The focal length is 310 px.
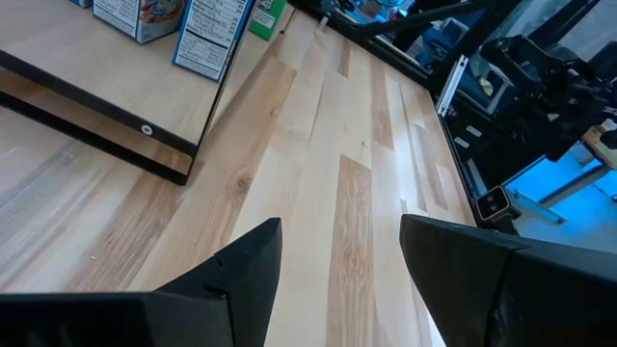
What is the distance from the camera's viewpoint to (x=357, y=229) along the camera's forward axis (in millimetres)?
314

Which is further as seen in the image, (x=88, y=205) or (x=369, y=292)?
(x=369, y=292)

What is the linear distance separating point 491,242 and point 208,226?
0.206 meters

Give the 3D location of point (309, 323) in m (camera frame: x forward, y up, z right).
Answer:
(0.222, -0.105, -0.001)

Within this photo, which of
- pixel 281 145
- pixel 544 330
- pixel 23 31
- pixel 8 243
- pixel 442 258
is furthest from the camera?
pixel 281 145

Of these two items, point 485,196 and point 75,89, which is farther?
point 485,196

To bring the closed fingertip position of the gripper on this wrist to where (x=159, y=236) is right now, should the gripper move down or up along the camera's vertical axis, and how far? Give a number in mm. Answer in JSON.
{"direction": "down", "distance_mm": 22}

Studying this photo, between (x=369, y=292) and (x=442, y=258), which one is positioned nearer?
(x=442, y=258)

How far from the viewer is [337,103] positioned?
0.485 m

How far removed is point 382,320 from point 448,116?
0.683 metres

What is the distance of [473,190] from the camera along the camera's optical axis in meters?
0.506

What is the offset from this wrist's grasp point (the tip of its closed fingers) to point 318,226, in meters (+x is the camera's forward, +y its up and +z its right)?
(0.180, -0.028, -0.003)

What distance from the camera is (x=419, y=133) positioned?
0.568m

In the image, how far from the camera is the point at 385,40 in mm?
770

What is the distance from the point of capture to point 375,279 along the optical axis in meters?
0.282

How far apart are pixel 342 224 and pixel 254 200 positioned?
9.2 cm

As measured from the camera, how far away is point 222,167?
28.2cm

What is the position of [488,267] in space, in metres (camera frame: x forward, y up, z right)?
(0.062, -0.018, 0.035)

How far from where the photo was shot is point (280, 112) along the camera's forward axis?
0.390 m

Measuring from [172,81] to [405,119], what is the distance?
1.470 feet

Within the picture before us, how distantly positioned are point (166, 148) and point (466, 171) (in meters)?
0.483

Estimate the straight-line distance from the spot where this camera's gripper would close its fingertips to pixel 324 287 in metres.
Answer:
0.155

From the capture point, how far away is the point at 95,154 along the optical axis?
227mm

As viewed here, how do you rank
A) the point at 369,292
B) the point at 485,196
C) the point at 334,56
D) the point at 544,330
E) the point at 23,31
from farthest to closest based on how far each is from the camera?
the point at 334,56
the point at 485,196
the point at 369,292
the point at 23,31
the point at 544,330

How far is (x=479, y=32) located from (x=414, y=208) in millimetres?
519

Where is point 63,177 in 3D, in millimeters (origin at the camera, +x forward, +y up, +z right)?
(204, -1, -164)

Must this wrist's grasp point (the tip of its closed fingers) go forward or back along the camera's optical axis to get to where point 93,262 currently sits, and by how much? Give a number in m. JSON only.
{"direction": "forward", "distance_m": 0.072}
